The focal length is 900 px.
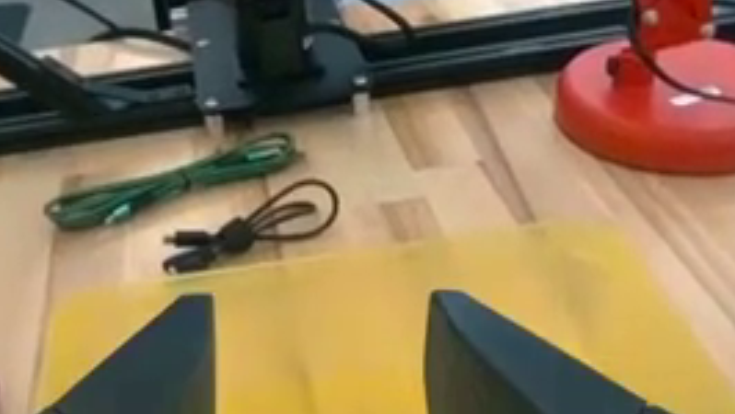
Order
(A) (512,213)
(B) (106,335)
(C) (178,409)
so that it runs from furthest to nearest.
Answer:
1. (A) (512,213)
2. (B) (106,335)
3. (C) (178,409)

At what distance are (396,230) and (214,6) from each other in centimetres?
31.7

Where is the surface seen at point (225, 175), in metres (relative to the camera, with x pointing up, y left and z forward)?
(0.021, 0.093, 0.577)

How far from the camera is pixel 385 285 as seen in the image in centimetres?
41.7

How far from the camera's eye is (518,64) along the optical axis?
2.242ft

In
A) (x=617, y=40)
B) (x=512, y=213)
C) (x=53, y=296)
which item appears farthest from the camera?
(x=617, y=40)

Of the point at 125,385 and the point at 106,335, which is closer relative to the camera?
the point at 125,385

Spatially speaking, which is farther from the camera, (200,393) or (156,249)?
(156,249)

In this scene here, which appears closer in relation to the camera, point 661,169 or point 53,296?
point 53,296

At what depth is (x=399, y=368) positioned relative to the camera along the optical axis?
1.440 feet

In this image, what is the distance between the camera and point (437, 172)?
1.915 ft

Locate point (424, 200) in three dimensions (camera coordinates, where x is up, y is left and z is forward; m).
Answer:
(0.005, -0.032, 0.558)

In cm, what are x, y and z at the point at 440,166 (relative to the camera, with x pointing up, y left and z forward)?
(2.6, -4.5, 58.7)

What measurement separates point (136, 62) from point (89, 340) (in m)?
0.40

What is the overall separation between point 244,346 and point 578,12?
1.440 feet

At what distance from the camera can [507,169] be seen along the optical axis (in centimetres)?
58.4

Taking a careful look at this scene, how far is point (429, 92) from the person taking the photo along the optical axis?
0.67 metres

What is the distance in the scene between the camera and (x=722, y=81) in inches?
23.49

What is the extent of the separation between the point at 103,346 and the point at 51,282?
0.13 metres

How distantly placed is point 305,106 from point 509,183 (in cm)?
16.2

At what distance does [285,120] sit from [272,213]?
0.12 metres

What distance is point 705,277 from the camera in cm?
49.2

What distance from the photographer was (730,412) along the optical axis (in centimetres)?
34.2
